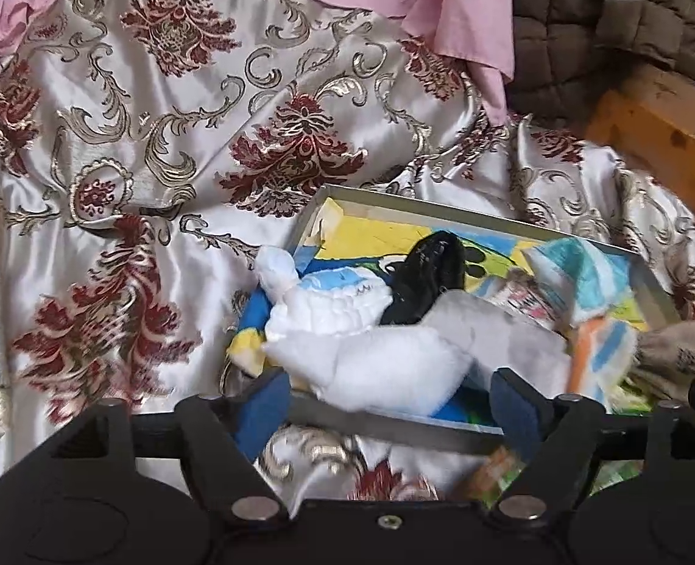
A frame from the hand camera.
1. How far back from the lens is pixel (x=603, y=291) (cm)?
29
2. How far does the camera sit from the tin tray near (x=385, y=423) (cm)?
25
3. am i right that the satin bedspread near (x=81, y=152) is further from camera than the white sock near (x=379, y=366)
Yes.
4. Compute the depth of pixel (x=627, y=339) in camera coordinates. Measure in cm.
29
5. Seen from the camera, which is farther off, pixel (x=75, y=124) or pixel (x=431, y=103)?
pixel (x=431, y=103)
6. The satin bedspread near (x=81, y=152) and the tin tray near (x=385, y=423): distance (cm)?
34
